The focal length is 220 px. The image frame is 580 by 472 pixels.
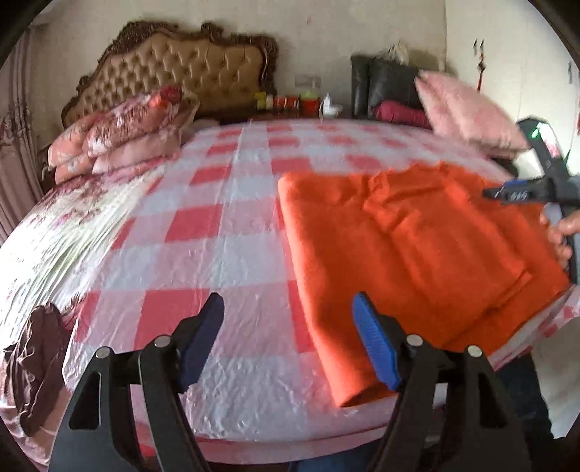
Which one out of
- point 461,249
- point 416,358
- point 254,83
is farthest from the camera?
point 254,83

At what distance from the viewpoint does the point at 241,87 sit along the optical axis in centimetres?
121.3

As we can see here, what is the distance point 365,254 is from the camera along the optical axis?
0.529ft

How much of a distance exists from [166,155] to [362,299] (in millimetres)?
1202

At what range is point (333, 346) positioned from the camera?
108mm

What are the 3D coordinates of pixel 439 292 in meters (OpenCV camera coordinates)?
(0.105, 0.039, 0.131)

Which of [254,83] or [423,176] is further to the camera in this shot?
[254,83]

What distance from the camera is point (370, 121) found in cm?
100.0

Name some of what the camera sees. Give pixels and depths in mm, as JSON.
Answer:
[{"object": "checked bed cover", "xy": [217, 233], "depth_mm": 201}]

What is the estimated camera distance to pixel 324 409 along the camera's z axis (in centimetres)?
9.3

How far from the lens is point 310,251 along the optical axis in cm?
15.9

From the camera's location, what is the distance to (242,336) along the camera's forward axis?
5.01 inches

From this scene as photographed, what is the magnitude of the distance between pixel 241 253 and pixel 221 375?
0.098m

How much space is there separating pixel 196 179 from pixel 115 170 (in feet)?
3.683

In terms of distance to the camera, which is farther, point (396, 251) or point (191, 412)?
point (396, 251)

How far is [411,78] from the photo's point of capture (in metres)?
0.906

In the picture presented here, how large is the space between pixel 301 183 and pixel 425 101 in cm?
116.7

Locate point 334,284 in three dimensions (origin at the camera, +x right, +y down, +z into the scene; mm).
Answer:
(28, 31, 140)
